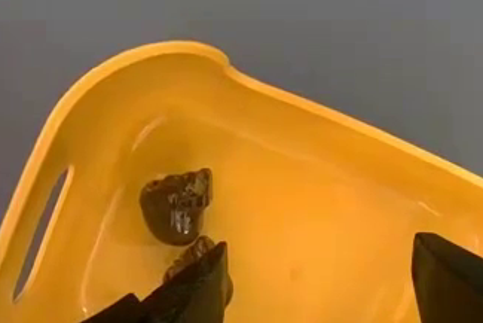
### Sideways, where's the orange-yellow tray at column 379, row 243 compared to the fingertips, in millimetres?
About 30 millimetres to the right, I think.

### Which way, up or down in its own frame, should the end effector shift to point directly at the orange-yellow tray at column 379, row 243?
You'd move down.

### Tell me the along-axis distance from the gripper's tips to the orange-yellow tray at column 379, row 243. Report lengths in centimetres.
It's 5.4 centimetres.

